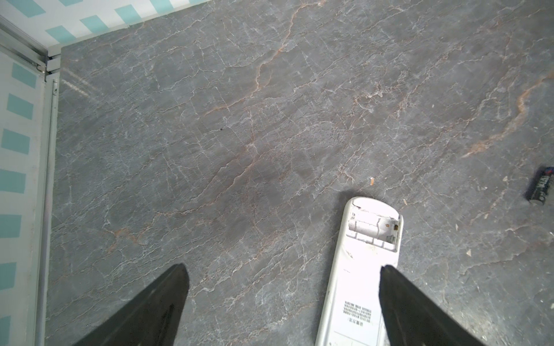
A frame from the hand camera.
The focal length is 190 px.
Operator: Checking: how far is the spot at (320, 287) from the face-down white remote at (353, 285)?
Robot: They're about 3.4 centimetres apart.
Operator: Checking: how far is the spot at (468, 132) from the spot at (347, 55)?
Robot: They're about 17.1 centimetres apart.
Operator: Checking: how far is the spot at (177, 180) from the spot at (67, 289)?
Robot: They're about 16.0 centimetres apart.
